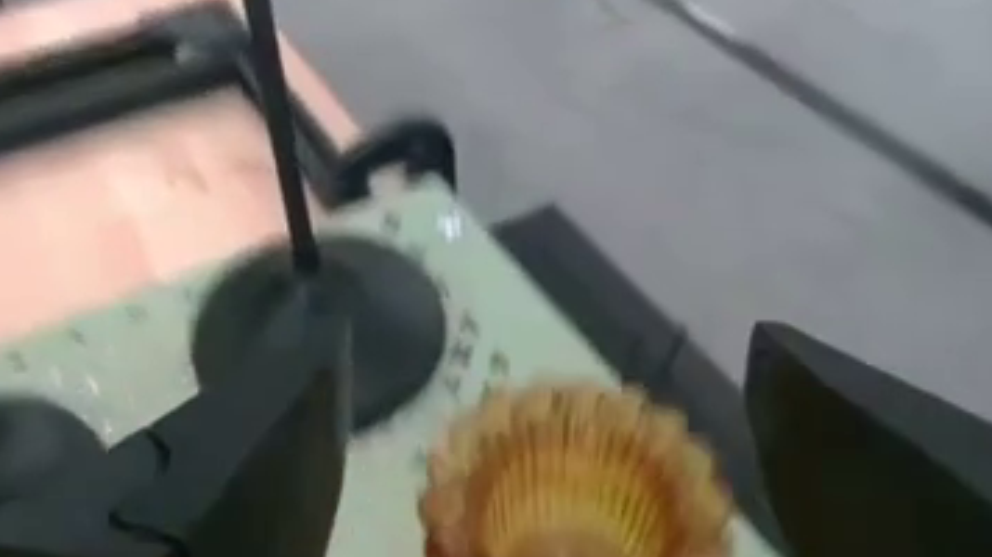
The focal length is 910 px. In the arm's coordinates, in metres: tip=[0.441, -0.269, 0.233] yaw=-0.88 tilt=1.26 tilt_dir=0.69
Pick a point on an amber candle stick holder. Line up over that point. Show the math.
Amber candle stick holder: pixel (569, 505)
Spot straight below the gripper: (547, 442)
Error right in the image ≈ 0.002 m
Error up in the image ≈ -0.008 m
Image right, in the arm's axes = (cos(yaw), sin(yaw)) = (cos(-0.88), sin(-0.88)) = (0.637, -0.771)
Image up, in the arm's axes = (-sin(yaw), cos(yaw)) = (0.771, 0.637)
Move = error right × image right + error up × image up = 0.002 × (0.637, -0.771) + (-0.008) × (0.771, 0.637) = (-0.005, -0.007) m
Target = tip + move = (0.441, -0.269) + (-0.005, -0.007) = (0.436, -0.276) m
Length of the move = √((-0.005)² + (-0.007)²) = 0.009 m
Lined up before the move (within 0.02 m)? 0.009 < 0.02, so yes
